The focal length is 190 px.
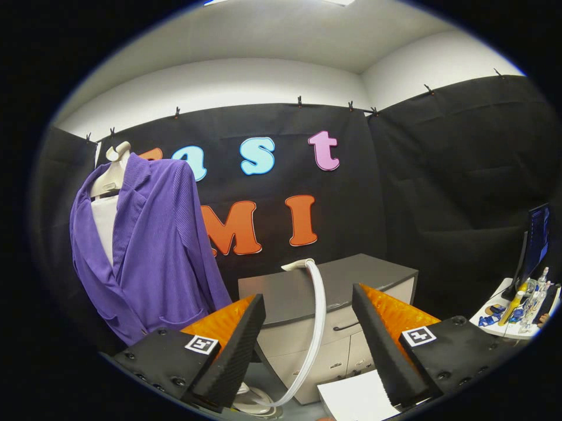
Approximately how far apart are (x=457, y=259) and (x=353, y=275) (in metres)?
0.79

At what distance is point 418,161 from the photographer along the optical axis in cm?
97.0

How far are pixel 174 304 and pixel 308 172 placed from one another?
105.2 centimetres

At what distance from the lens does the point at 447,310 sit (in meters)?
0.69

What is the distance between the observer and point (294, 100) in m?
1.27

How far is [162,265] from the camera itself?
1.085 feet

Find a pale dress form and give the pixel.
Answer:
[114, 175]

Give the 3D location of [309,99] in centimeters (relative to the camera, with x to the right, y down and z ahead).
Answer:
(19.8, -105.2, 130.7)

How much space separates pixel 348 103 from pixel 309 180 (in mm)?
1028

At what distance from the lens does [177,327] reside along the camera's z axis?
28.8cm

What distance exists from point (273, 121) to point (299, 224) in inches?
30.52

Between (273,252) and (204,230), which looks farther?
(273,252)

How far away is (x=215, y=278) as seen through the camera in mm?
407

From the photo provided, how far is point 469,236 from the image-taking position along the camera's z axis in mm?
651

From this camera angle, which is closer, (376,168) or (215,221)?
(215,221)

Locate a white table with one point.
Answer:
(507, 327)

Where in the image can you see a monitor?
(537,245)

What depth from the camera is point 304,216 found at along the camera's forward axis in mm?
1133

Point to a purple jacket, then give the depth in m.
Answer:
[153,245], 0.335 m

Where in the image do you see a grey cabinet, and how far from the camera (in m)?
(332,292), 0.455 m

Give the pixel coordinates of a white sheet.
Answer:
(358, 397)

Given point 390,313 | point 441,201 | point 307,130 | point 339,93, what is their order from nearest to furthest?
1. point 390,313
2. point 441,201
3. point 307,130
4. point 339,93

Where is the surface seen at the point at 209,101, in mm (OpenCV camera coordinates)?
(-558, -912, 1114)
